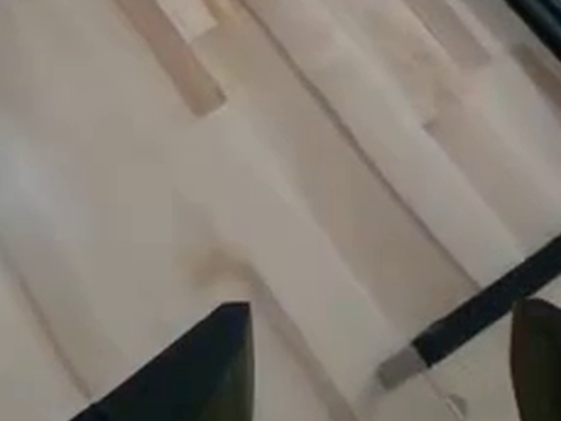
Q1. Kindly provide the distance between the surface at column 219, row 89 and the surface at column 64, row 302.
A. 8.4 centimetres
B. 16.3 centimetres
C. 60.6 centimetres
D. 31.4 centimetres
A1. B

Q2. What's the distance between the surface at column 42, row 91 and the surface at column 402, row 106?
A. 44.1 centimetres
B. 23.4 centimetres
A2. B

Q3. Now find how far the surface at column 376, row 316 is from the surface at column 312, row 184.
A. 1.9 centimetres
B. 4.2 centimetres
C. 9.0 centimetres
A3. C

